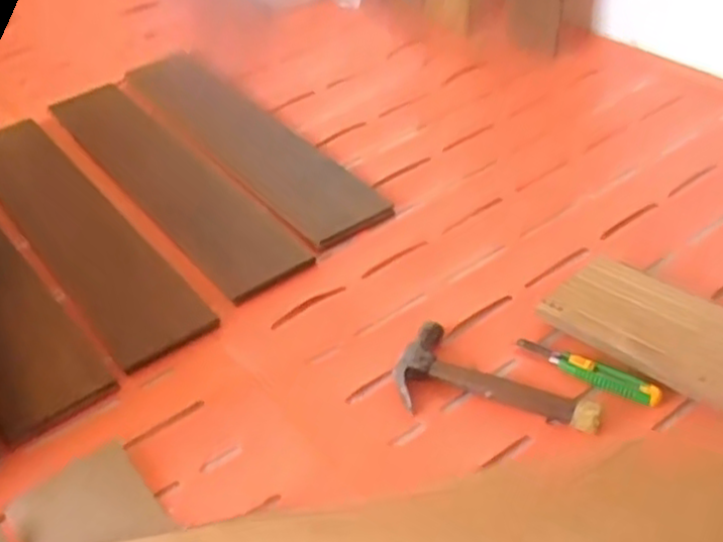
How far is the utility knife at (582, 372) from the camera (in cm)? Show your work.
Edge pixels: (518, 345), (662, 397)
Real size across the line of sight ≈ 20.3 cm
Size in the image = √((662 − 518)² + (397 − 345)²) = 153 px
Focal length ≈ 760 px
Distance from the camera = focal length × real size ÷ size in the image = 760 × 20.3 ÷ 153 = 100.8 cm
